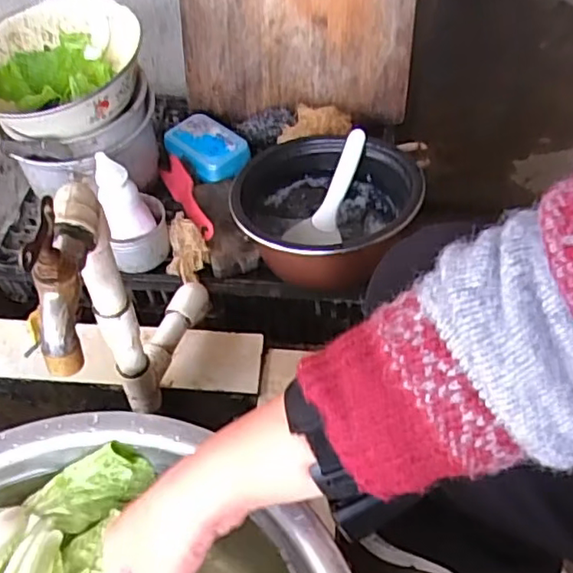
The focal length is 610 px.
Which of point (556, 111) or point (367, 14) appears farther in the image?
point (556, 111)

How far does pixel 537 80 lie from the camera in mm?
1544

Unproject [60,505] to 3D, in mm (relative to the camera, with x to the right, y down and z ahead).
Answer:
(-169, 164, 453)

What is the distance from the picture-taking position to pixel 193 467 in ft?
1.133

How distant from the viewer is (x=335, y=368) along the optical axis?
323 millimetres

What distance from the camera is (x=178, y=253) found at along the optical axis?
70.4cm

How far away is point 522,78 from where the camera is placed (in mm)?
1537

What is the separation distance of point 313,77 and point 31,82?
1.220 feet

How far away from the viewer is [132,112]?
0.695 meters

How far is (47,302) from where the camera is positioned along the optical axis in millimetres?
323

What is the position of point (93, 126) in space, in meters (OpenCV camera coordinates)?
(-0.212, -0.176, 0.659)

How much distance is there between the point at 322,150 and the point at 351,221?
0.097m

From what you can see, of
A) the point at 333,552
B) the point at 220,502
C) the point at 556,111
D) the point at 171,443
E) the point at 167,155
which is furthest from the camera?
the point at 556,111

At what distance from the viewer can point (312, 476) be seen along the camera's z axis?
1.083 ft

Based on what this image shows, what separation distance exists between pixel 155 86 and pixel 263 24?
30.6 cm

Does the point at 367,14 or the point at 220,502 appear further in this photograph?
the point at 367,14

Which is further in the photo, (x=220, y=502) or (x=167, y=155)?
(x=167, y=155)

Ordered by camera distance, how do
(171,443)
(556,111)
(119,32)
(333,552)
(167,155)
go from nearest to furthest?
(333,552) → (171,443) → (119,32) → (167,155) → (556,111)

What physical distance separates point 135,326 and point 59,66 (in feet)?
1.333

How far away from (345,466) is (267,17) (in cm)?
67.1

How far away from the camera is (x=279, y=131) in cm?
82.3

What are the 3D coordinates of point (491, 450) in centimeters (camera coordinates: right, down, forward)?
(10.1, 8.1, 30.5)

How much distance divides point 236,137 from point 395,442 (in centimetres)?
57.5
